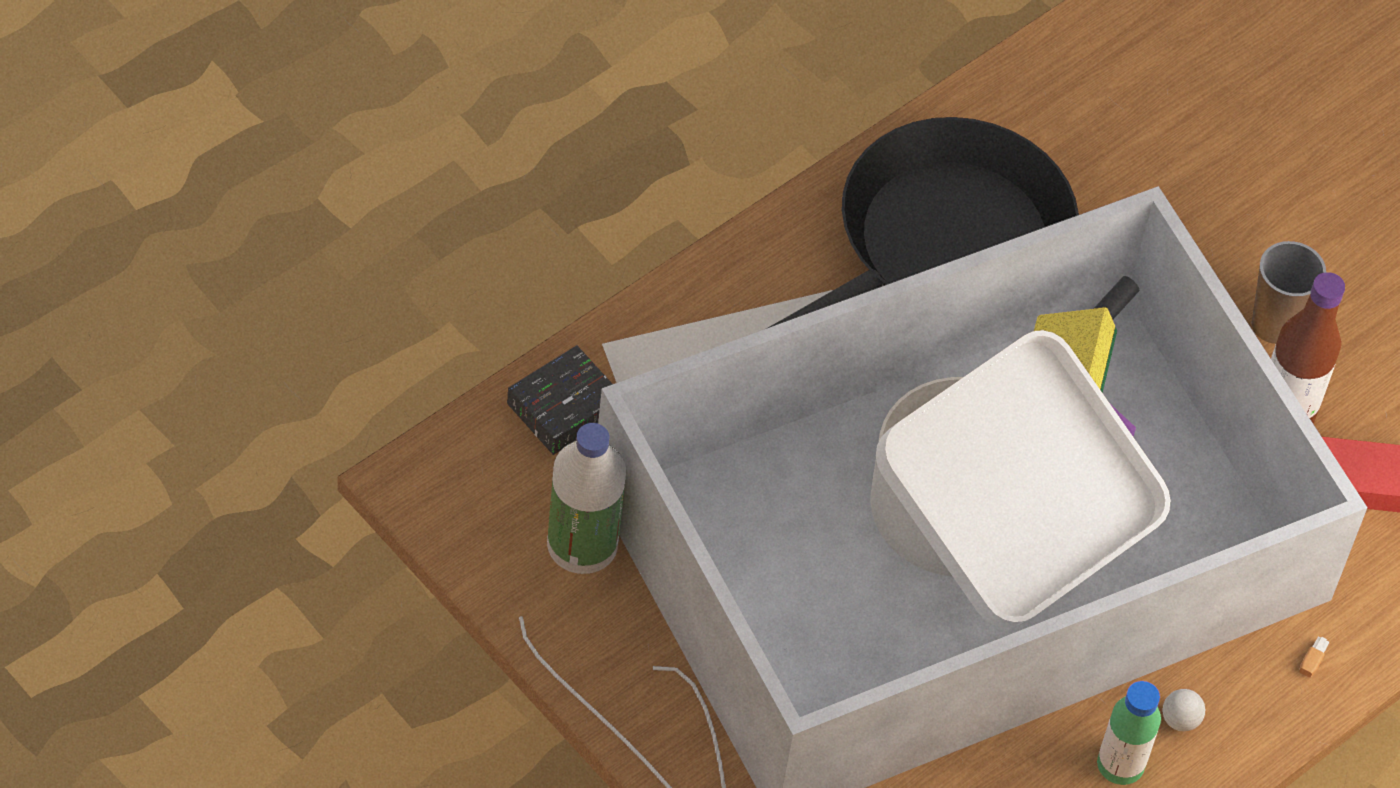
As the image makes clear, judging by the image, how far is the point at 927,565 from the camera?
4092 millimetres

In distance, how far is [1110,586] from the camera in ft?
13.47

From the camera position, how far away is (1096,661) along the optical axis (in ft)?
13.06

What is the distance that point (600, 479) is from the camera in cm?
395.5

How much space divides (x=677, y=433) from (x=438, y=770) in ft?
2.34

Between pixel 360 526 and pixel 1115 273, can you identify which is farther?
pixel 360 526

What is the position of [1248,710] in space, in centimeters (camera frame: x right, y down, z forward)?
(51.9, 29.9, 404.6)

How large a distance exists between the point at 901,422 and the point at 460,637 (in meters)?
0.94

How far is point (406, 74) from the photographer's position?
5159 mm

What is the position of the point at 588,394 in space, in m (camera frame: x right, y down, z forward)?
(-0.108, 0.000, 4.150)

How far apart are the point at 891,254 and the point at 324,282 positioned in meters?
0.93

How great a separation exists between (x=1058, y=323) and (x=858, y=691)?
41.1 cm

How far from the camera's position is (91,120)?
508.7 centimetres

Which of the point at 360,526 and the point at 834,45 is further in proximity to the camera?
the point at 834,45

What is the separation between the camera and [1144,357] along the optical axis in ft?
13.96

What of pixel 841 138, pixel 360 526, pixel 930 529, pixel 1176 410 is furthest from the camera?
pixel 841 138

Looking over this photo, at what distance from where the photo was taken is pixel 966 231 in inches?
170.19
